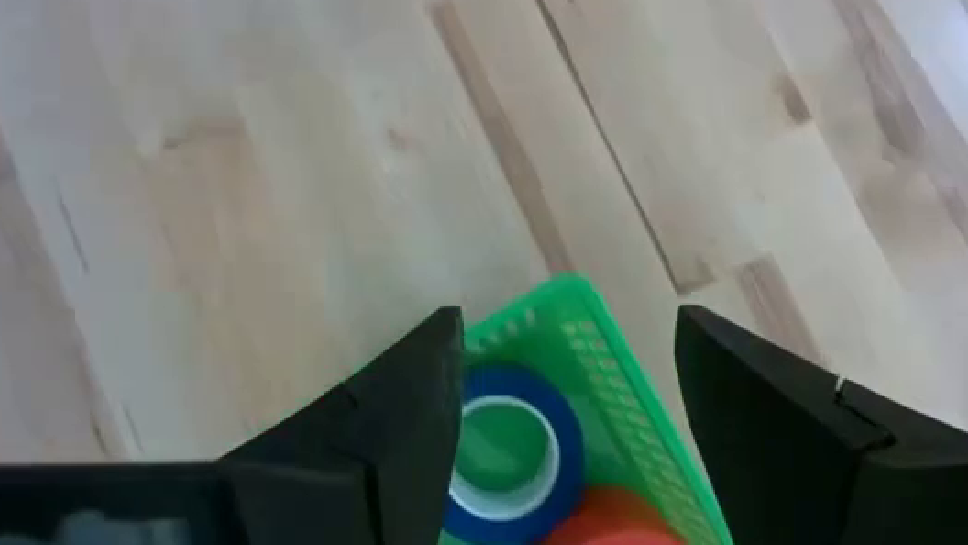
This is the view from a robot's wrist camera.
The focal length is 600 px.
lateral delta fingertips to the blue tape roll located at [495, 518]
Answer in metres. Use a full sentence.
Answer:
To be in line with the blue tape roll located at [495, 518], the fingertips should slide 0.022 metres left.
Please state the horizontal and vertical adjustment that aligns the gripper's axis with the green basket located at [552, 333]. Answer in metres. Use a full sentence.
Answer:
Aligning the claw with the green basket located at [552, 333] in the gripper's frame takes 0.001 metres left and 0.063 metres down.
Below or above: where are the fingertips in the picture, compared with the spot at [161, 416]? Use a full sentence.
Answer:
The fingertips appear above the spot at [161, 416] in the picture.
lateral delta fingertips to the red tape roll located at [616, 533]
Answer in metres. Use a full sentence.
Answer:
To be in line with the red tape roll located at [616, 533], the fingertips should slide 0.018 metres right.
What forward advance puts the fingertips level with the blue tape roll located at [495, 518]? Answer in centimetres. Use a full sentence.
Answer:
The blue tape roll located at [495, 518] lies ahead of the gripper tips, along the gripper axis, by 6.7 centimetres.
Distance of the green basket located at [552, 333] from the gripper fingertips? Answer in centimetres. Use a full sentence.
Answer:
Right now, the green basket located at [552, 333] is 12.9 centimetres from the gripper tips.
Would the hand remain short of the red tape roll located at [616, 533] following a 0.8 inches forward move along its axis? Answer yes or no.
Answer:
yes
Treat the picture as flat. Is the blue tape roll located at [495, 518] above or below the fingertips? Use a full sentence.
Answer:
The blue tape roll located at [495, 518] appears below the fingertips in the picture.
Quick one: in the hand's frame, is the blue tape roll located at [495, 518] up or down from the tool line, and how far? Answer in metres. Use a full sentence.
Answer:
The gripper's vertical error to the blue tape roll located at [495, 518], expressed in its own frame, is 0.112 metres down.
